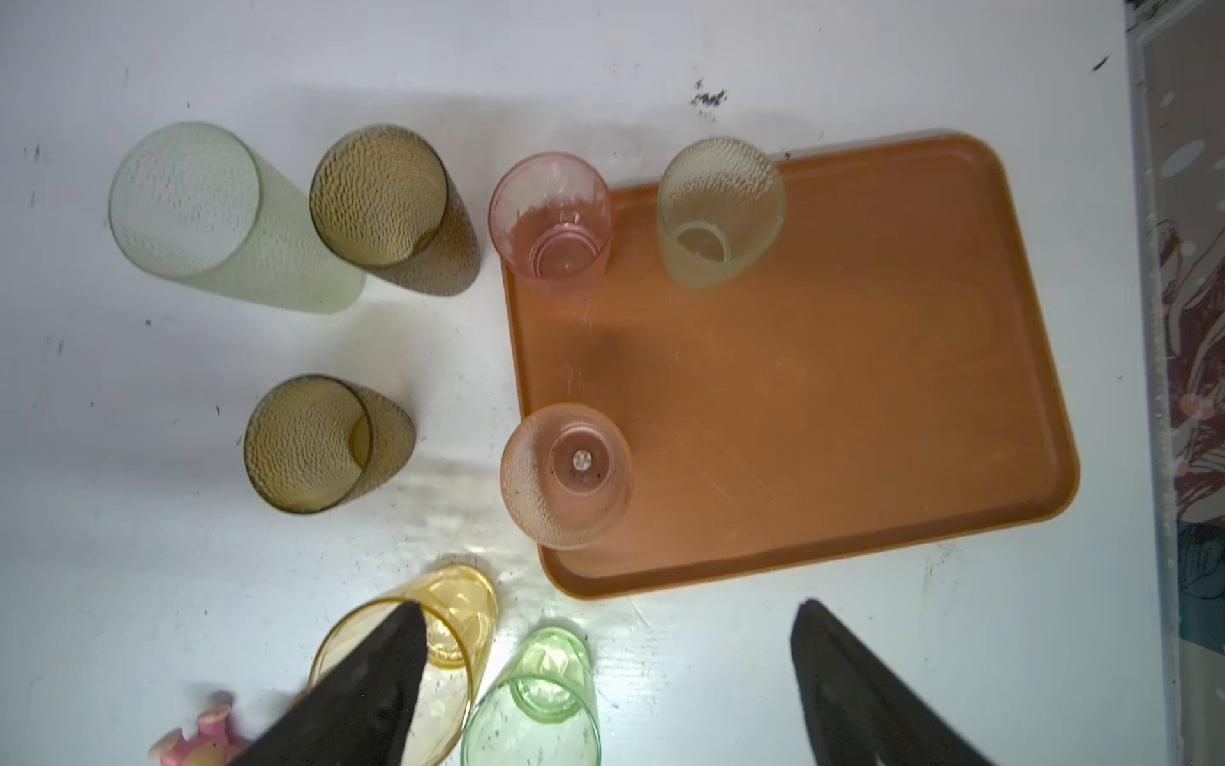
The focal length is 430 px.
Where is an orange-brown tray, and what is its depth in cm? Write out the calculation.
Location: (836, 408)
Opposite edges: (522, 409), (1040, 318)
Size in pixels = √((1040 - 522)² + (409 - 318)²) = 526 px
Physical size ≈ 38.0 cm
Distance = focal length × physical size / size in pixels = 430 × 38.0 / 526 = 31.1 cm
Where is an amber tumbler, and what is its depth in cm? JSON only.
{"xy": [329, 440], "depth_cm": 30.0}
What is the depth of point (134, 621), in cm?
30.7
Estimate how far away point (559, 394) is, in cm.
31.7
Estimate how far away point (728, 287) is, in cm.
32.3
